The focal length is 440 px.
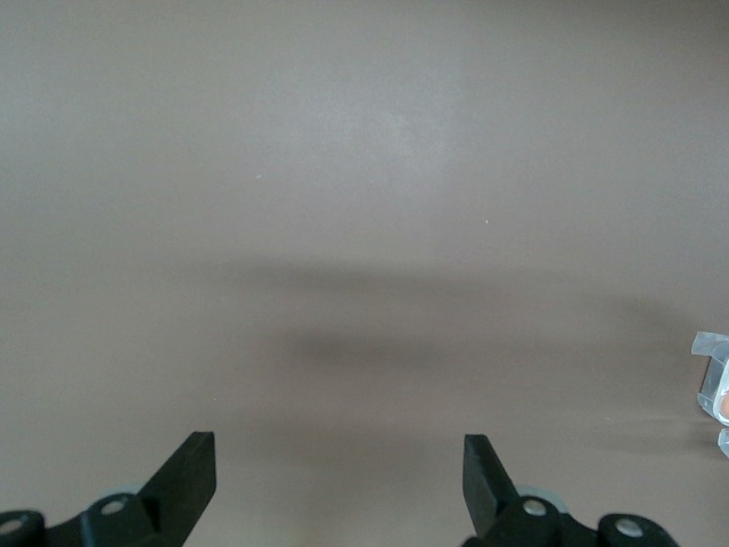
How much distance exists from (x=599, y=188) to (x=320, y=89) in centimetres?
34.3

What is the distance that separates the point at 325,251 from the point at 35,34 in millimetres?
396

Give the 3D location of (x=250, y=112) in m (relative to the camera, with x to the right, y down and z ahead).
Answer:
(-0.134, -0.189, 0.499)

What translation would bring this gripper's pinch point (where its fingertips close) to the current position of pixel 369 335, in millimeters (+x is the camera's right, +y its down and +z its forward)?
(12, 9, 389)

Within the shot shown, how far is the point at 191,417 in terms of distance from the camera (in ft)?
1.888

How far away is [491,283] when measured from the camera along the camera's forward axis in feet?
1.768

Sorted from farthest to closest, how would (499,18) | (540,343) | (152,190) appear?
(540,343)
(152,190)
(499,18)

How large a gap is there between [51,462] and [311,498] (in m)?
0.352

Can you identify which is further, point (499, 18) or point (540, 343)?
point (540, 343)

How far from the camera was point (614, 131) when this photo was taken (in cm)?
50.3

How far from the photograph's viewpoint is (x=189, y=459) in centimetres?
13.3

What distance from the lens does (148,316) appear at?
1.798ft

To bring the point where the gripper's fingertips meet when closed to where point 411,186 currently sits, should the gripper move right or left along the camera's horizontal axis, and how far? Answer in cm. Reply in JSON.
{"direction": "right", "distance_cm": 6.1}

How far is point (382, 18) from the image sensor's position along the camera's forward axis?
1.572 feet

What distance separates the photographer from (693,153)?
507mm

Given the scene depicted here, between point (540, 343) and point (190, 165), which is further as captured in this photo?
point (540, 343)

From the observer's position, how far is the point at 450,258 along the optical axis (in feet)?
1.748

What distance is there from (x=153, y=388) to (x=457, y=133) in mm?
492

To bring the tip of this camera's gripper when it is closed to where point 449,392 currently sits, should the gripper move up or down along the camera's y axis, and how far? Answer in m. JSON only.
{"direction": "down", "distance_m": 0.085}

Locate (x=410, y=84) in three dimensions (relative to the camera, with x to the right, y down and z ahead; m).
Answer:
(0.048, -0.217, 0.493)

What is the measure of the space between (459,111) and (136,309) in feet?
1.497

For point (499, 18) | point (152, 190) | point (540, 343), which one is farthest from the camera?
point (540, 343)

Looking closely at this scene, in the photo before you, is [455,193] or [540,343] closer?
[455,193]

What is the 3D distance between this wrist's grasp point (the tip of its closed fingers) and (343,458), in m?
0.460

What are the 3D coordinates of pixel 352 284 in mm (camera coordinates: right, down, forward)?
(-19, 7, 540)

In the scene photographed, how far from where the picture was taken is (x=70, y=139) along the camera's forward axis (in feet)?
1.660
